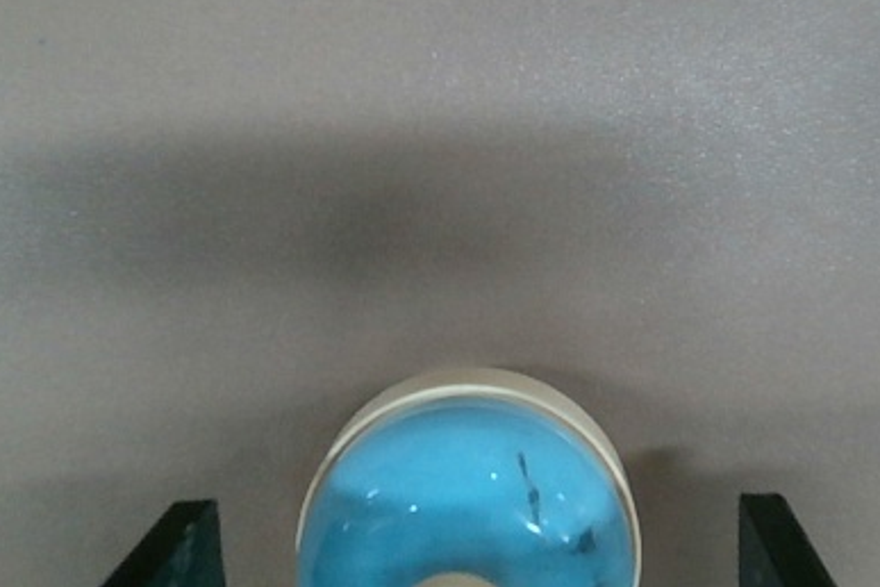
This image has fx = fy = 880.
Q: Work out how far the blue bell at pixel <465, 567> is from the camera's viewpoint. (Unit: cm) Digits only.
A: 14
